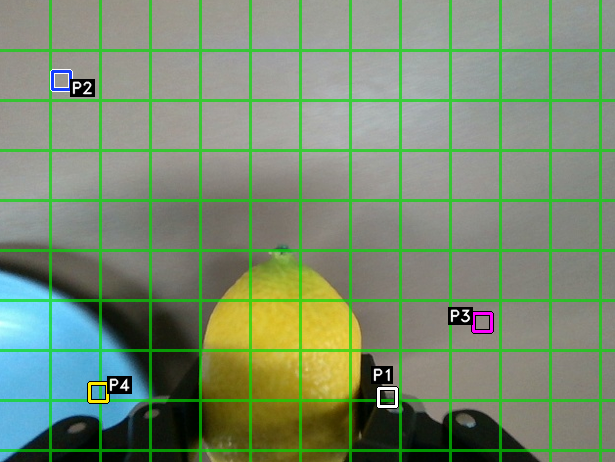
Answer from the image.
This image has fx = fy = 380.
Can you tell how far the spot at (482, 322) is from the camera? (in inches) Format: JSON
{"estimate_in": 8.6}
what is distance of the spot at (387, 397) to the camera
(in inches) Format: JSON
{"estimate_in": 4.7}
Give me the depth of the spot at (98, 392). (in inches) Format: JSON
{"estimate_in": 8.4}
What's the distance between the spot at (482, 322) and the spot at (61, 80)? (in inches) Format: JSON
{"estimate_in": 10.3}
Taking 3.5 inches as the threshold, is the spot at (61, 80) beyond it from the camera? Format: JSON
{"estimate": true}
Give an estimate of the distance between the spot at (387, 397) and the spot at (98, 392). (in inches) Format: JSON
{"estimate_in": 6.9}
